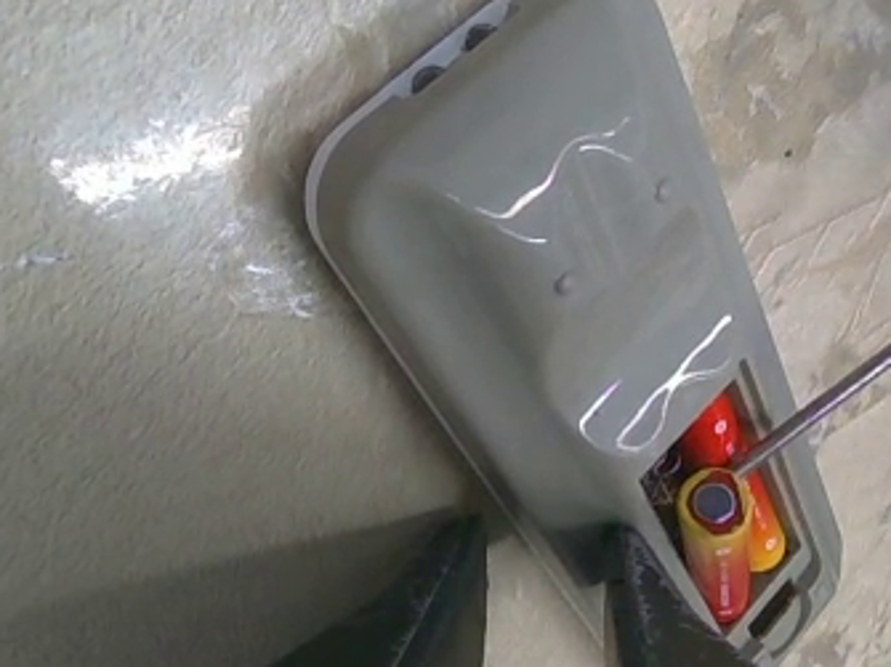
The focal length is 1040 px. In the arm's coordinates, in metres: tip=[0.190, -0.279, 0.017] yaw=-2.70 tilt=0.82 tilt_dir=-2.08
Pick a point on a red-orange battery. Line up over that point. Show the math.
Red-orange battery: pixel (716, 506)
Going straight down, the gripper lands at: (542, 546)
Gap right in the image ≈ 0.025 m
Gap up in the image ≈ 0.003 m
Image right, in the arm's axes = (cos(yaw), sin(yaw)) = (cos(-2.70), sin(-2.70)) = (-0.904, -0.427)
Image up, in the arm's axes = (-sin(yaw), cos(yaw)) = (0.427, -0.904)
Move = gap right × image right + gap up × image up = 0.025 × (-0.904, -0.427) + 0.003 × (0.427, -0.904) = (-0.021, -0.013) m
Target = tip + move = (0.190, -0.279) + (-0.021, -0.013) = (0.169, -0.292) m
Length of the move = √((-0.021)² + (-0.013)²) = 0.025 m
Lined up to begin with (within 0.02 m)? 0.025 ≥ 0.02, so no
